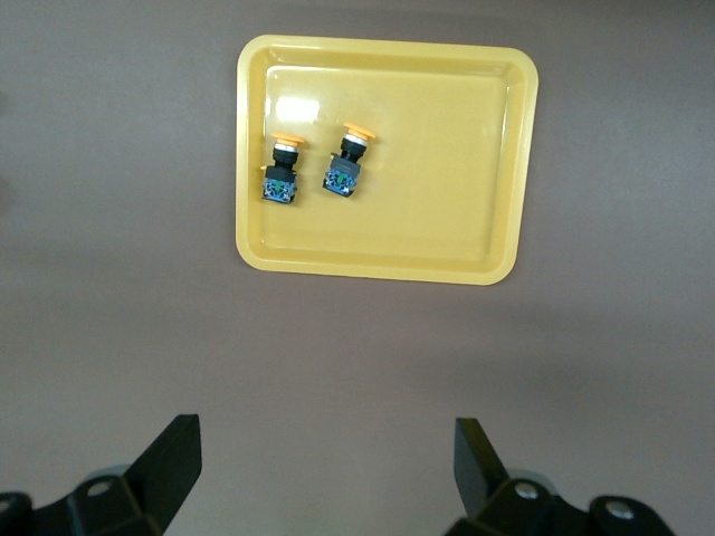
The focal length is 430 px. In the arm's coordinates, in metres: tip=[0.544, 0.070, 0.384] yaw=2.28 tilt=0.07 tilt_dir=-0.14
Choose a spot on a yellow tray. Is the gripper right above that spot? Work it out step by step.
Yellow tray: at (432, 211)
Where the gripper would land: (363, 270)
Offset right in the image: about 0.085 m
Offset up in the image: about 0.070 m
Image right, in the arm's axes = (cos(yaw), sin(yaw)) = (cos(2.28), sin(2.28)) = (-0.651, 0.759)
Image up, in the arm's axes = (-sin(yaw), cos(yaw)) = (-0.759, -0.651)
Move = offset right * image right + offset up * image up = 0.085 * (-0.651, 0.759) + 0.070 * (-0.759, -0.651) = (-0.108, 0.019) m
New position = tip + move = (0.544, 0.070) + (-0.108, 0.019) = (0.436, 0.089) m
Length of the move = sqrt((-0.108)^2 + 0.019^2) = 0.110 m
Lined up (within 0.02 m)? 0.110 >= 0.02, so no
